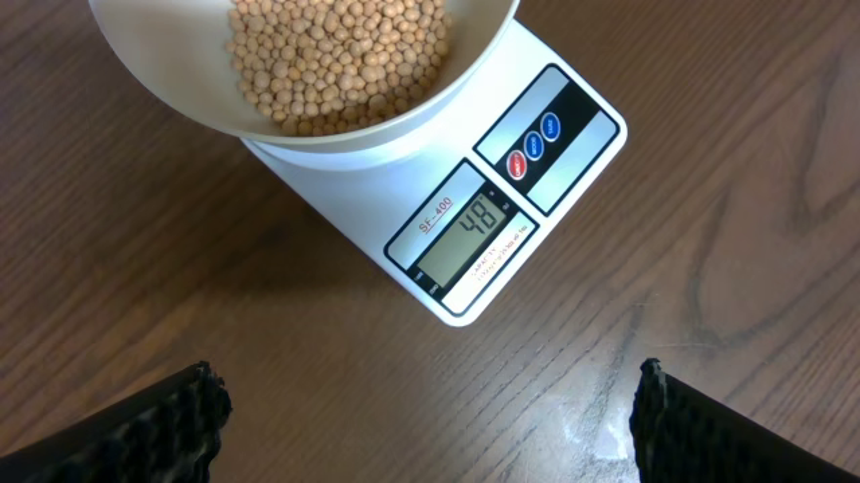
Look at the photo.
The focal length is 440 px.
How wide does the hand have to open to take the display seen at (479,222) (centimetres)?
~1.9 centimetres
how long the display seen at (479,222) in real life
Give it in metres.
~0.052 metres
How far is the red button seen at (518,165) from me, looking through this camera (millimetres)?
~242 millimetres
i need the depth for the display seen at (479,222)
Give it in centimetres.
~23.8 centimetres
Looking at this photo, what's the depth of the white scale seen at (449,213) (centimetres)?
~23.7 centimetres
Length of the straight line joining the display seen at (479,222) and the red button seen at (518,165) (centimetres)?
~3.8 centimetres
